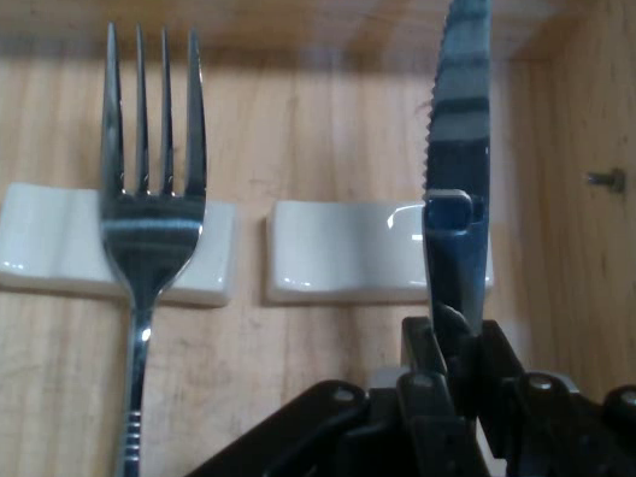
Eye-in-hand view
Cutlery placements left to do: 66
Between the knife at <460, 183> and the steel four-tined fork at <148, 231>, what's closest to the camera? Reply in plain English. Pretty sure it's the knife.
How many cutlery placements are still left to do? There are 66 cutlery placements left to do.
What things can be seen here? There is a fork, a knife, two white rests, a black gripper, a small metal screw or bolt and a wooden surface with sides.
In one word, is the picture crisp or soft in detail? Soft
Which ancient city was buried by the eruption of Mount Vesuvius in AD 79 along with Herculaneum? Pompeii
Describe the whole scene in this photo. A black gripper holds a shiny metal knife upright in the picture, above a light wooden surface with wooden sides. To the left, a metal fork lies across a white glossy rest, and a second white rest sits beside it.
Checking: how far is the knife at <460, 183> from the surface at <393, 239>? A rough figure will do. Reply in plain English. It's about 69 millimetres.
